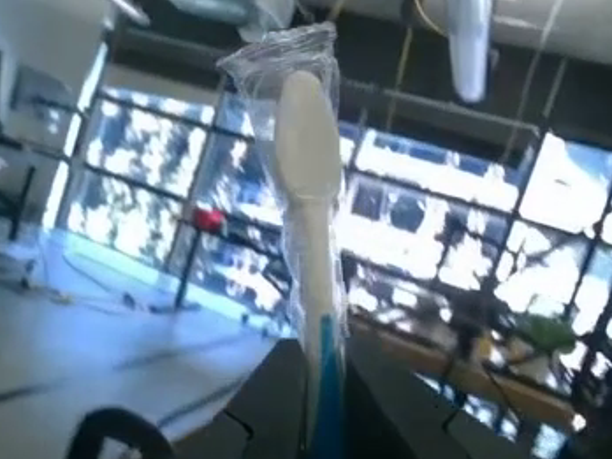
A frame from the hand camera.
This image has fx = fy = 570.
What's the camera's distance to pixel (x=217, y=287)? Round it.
15 ft
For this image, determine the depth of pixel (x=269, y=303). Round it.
15 ft
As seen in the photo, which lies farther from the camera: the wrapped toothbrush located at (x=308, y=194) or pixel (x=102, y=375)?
Pixel (x=102, y=375)
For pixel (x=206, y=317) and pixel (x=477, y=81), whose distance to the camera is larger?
Pixel (x=206, y=317)
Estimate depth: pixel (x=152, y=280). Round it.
16 ft
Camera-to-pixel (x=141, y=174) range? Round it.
16 ft
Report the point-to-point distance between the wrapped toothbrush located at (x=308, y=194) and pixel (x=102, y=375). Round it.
10 ft
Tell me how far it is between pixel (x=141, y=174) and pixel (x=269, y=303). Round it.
5 ft
